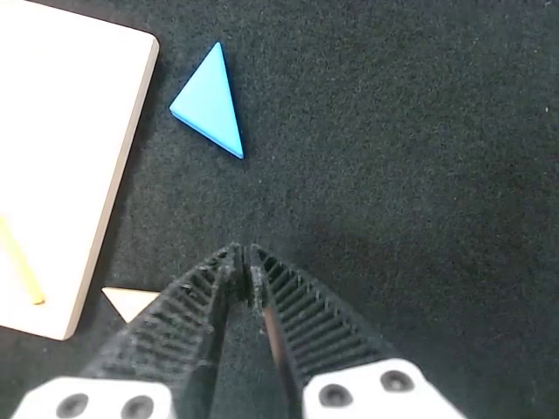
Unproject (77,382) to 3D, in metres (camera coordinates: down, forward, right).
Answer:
(0.034, 0.076, -0.038)

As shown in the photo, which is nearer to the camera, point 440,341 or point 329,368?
point 329,368

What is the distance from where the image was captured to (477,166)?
6.57 inches

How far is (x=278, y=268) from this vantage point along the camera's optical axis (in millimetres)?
123

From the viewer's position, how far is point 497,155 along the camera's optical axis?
168 mm

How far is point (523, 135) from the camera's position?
17.0cm

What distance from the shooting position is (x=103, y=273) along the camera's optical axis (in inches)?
6.01

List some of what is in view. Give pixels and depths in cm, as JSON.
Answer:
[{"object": "tray", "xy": [78, 131], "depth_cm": 15.3}, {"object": "blue triangle", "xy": [210, 105], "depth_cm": 15.5}]

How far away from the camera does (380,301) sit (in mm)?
158

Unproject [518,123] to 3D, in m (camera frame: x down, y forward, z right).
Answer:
(-0.034, 0.170, 0.104)

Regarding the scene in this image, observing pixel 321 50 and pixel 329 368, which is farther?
pixel 321 50

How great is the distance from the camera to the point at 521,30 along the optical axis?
176mm

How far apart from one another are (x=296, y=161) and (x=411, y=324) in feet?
0.260

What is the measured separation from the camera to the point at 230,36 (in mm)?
167

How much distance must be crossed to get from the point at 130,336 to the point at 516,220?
0.506 feet

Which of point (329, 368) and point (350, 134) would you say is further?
point (350, 134)

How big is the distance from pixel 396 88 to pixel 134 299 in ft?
0.443

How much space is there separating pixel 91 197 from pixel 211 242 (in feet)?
0.158
